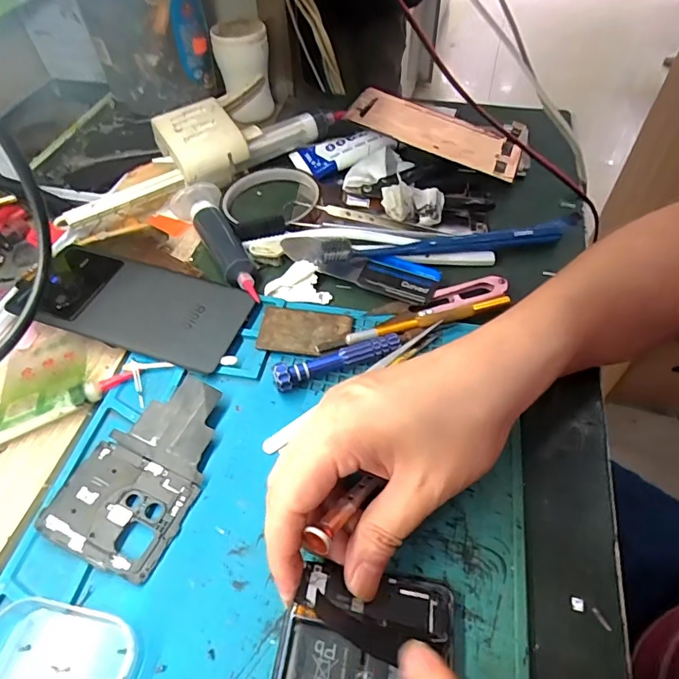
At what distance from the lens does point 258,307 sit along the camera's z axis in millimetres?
334

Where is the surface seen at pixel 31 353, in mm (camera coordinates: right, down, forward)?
(-210, 10, 324)

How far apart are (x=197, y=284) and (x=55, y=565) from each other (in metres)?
0.19

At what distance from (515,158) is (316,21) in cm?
22.7

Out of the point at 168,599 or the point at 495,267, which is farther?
the point at 495,267

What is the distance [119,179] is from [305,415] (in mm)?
299

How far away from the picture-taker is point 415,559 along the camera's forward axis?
0.23 meters

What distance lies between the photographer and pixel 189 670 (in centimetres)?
20.7

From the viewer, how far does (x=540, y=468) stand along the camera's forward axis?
260 millimetres

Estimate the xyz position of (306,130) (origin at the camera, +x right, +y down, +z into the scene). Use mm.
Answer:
(-30, -192, 436)

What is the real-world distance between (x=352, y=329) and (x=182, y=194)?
19.2 centimetres

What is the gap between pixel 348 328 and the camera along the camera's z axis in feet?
1.04

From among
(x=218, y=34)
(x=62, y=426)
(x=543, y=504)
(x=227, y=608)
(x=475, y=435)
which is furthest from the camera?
(x=218, y=34)

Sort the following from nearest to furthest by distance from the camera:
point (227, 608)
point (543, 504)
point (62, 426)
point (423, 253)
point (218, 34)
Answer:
1. point (227, 608)
2. point (543, 504)
3. point (62, 426)
4. point (423, 253)
5. point (218, 34)

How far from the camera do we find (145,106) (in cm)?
47.5

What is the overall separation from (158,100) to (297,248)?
252 millimetres

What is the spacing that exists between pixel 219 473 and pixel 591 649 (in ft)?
0.64

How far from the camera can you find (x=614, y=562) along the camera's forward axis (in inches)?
9.00

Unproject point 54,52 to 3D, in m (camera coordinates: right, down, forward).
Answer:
(-0.320, -0.322, 0.532)

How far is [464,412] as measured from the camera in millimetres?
195

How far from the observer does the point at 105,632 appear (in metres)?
0.21

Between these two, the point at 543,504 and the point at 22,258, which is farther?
the point at 22,258

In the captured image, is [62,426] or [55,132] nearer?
[62,426]
